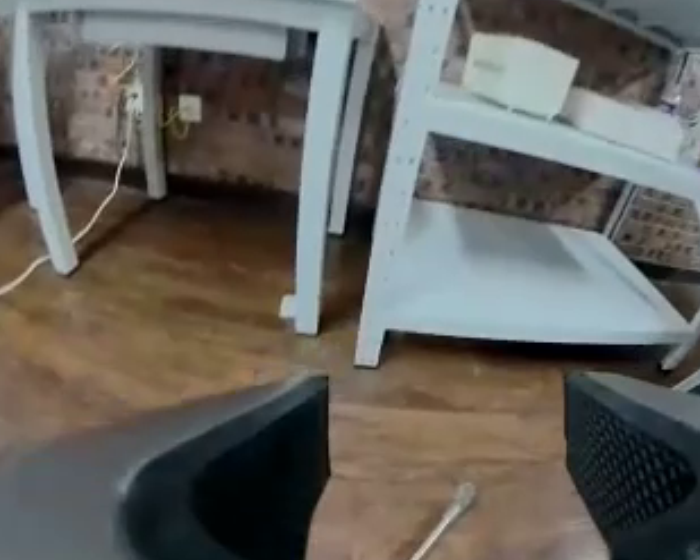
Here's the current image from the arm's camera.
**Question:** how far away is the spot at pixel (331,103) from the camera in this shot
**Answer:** 534 millimeters.

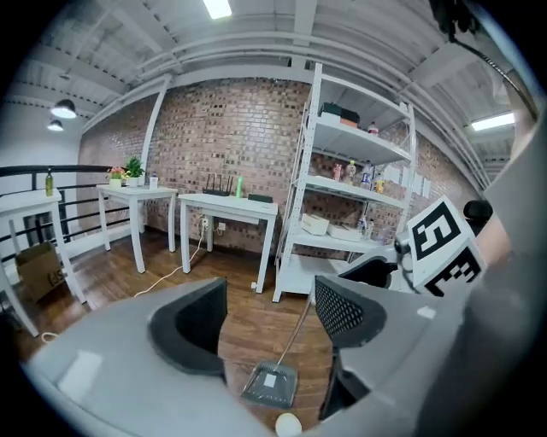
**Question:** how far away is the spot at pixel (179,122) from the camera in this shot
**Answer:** 1287 millimeters.

